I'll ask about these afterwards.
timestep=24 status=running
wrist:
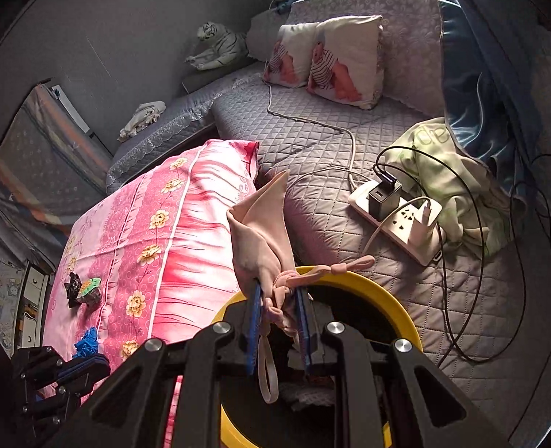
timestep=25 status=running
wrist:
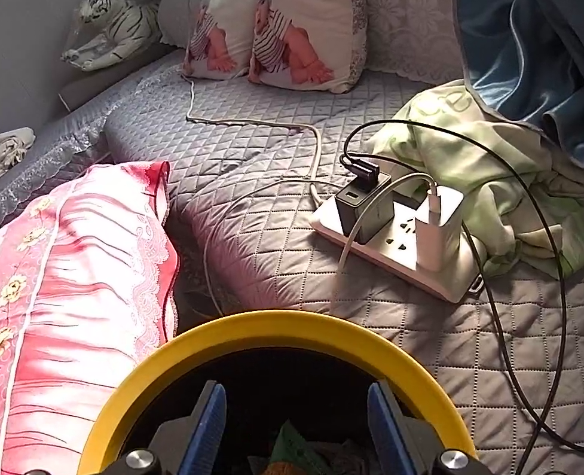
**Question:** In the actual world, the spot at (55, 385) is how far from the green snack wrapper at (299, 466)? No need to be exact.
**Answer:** 22 cm

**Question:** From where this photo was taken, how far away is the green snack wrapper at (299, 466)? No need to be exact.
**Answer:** 25 cm

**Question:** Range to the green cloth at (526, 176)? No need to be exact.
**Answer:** 35 cm

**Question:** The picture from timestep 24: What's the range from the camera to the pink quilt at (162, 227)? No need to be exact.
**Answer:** 38 cm

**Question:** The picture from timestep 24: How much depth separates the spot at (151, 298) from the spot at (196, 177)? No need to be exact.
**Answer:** 15 cm

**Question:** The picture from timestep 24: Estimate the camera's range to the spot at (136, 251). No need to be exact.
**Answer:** 36 cm

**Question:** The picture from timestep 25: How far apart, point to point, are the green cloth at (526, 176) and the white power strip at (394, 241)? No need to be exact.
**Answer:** 18 cm

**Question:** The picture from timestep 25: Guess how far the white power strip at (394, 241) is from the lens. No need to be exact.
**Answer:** 37 cm

